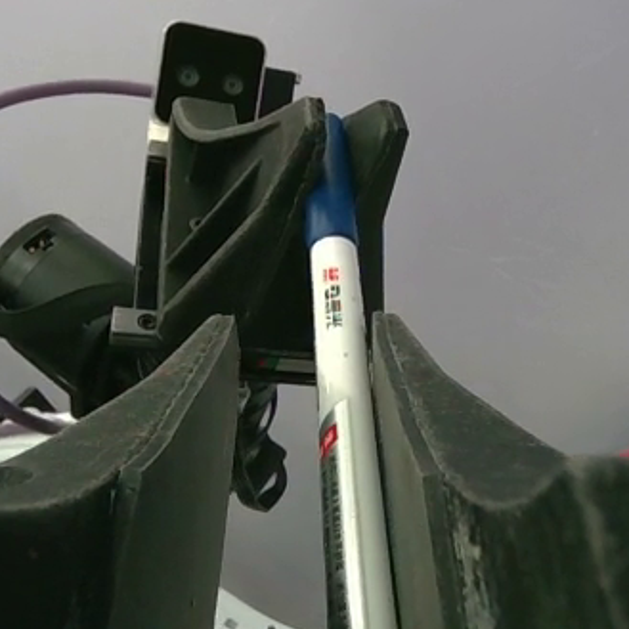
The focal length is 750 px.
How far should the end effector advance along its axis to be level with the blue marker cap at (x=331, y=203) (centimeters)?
Approx. 3.5 centimeters
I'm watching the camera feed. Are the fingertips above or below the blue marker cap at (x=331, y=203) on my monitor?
Below
